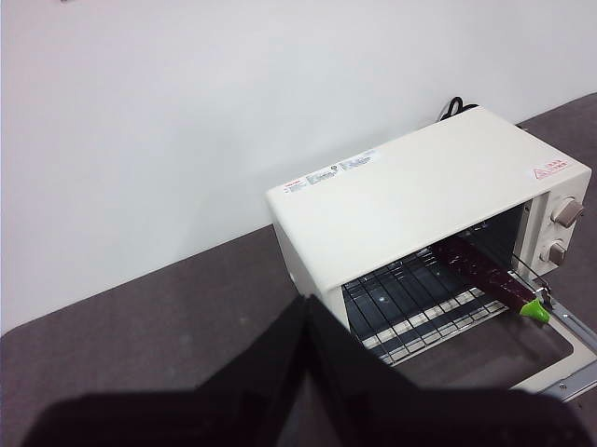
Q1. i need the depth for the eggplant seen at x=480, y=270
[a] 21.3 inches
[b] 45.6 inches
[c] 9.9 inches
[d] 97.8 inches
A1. a

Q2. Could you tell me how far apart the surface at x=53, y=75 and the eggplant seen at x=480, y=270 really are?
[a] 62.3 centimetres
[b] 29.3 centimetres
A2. a

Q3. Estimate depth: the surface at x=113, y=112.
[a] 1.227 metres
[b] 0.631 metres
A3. b

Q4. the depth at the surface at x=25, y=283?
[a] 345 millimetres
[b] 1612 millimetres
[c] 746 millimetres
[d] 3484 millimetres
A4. c

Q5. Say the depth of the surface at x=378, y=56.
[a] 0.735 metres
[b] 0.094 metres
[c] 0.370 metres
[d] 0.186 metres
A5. a

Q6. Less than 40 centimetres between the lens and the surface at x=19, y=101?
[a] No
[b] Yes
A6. a

